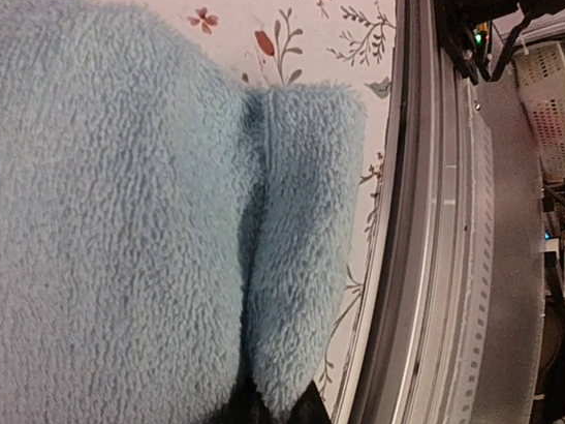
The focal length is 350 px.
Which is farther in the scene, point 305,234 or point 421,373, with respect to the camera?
point 421,373

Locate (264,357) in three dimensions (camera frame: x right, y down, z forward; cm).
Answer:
(-0.4, 3.6, 8.1)

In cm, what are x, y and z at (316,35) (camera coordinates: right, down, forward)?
(1.5, -7.7, 14.0)

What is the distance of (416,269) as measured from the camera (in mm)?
176

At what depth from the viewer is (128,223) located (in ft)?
0.220

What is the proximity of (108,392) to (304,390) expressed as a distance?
47mm

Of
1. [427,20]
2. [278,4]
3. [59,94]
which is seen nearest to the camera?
[59,94]

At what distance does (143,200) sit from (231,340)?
0.129ft

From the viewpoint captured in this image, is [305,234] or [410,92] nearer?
[305,234]

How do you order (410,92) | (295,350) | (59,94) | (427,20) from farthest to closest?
1. (427,20)
2. (410,92)
3. (295,350)
4. (59,94)

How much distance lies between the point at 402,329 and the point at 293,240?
11.1 centimetres

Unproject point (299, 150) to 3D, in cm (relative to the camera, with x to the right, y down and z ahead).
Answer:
(0.4, -1.6, 9.1)

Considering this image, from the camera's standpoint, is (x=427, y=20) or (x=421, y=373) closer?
(x=421, y=373)

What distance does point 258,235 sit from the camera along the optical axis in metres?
0.092

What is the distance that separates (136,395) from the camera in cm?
6.4

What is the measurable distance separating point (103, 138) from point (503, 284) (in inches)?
13.36

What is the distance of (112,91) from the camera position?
0.214 feet

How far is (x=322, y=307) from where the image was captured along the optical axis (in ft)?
0.276

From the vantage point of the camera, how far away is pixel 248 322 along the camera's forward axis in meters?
0.086

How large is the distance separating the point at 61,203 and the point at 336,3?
15.6 cm

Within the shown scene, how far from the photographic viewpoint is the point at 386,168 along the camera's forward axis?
16.2cm

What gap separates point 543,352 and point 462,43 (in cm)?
73.9

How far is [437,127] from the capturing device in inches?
8.26
